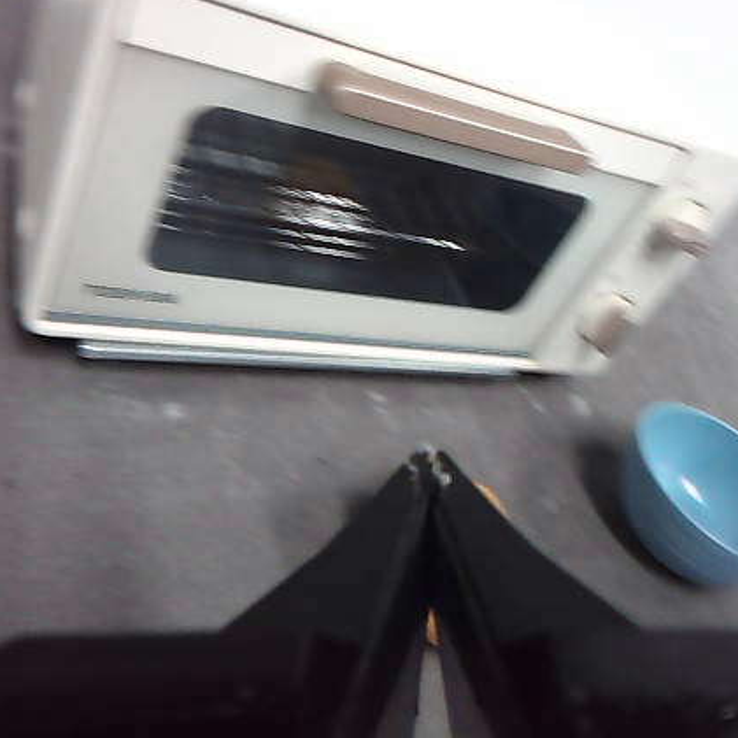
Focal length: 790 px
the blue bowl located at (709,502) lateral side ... right
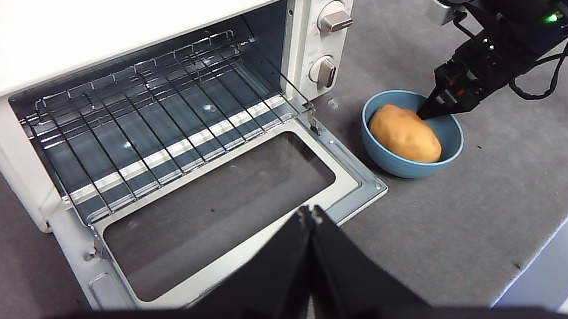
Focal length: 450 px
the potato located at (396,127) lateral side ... right
